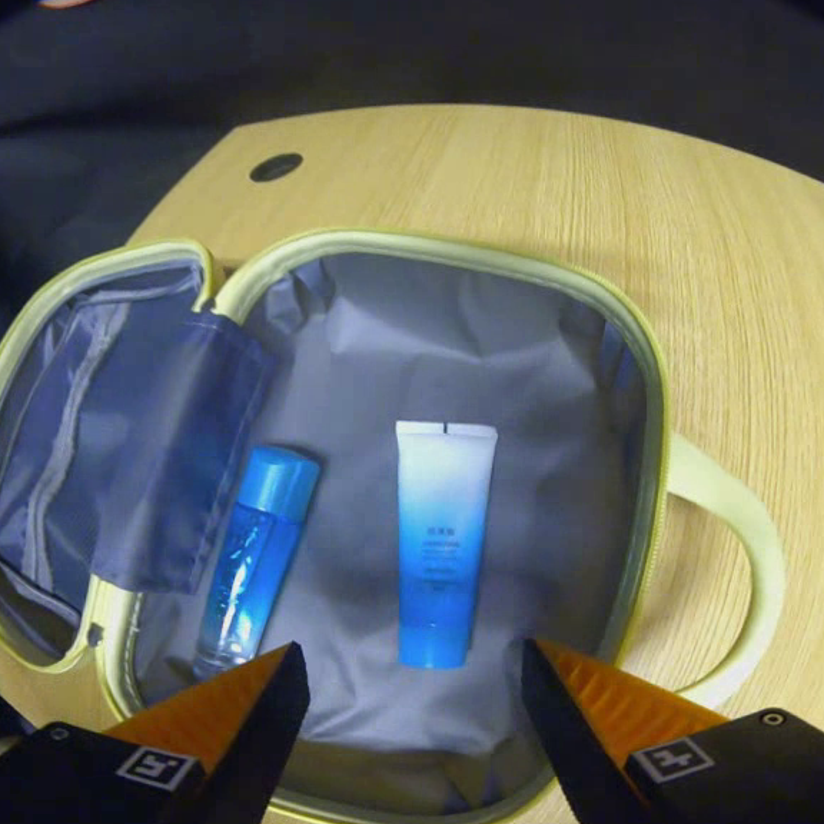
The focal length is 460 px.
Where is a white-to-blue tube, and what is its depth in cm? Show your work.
Location: (441, 538)
Edges: (398, 545), (482, 545)
Apparent span = 482 - 398 = 84 px
True span ~ 3.7 cm
Distance from the camera = focal length * true span / apparent span = 460 * 3.7 / 84 = 20.3 cm
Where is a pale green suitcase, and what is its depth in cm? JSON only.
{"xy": [660, 402], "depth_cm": 15.3}
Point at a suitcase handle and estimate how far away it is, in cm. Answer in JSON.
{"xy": [768, 562], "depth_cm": 12.4}
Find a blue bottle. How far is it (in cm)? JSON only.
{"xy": [256, 552], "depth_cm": 21.4}
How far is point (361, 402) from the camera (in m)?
0.249
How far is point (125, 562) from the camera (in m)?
0.176
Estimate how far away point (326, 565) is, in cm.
22.4
